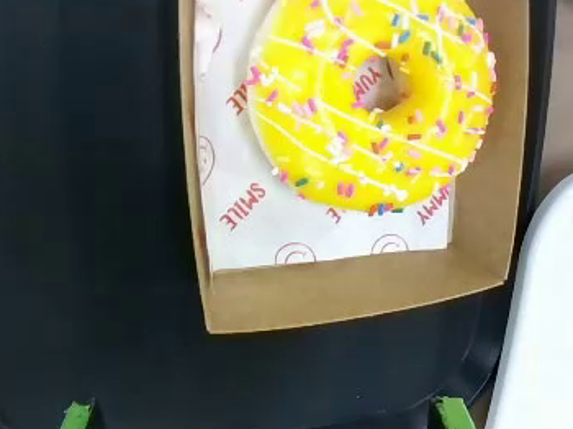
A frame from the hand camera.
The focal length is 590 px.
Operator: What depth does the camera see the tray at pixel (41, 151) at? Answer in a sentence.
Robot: From where the picture was taken, the tray at pixel (41, 151) is about 20.6 centimetres away.
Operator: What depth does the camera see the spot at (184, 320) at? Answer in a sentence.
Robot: From where the picture was taken, the spot at (184, 320) is about 24.0 centimetres away.
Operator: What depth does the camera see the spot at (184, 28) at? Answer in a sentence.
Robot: From where the picture was taken, the spot at (184, 28) is about 18.9 centimetres away.
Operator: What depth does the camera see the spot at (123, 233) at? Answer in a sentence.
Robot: From where the picture was taken, the spot at (123, 233) is about 22.4 centimetres away.
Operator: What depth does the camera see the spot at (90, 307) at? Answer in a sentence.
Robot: From where the picture was taken, the spot at (90, 307) is about 22.7 centimetres away.
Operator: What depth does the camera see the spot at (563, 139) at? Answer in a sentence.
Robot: From where the picture was taken, the spot at (563, 139) is about 27.5 centimetres away.
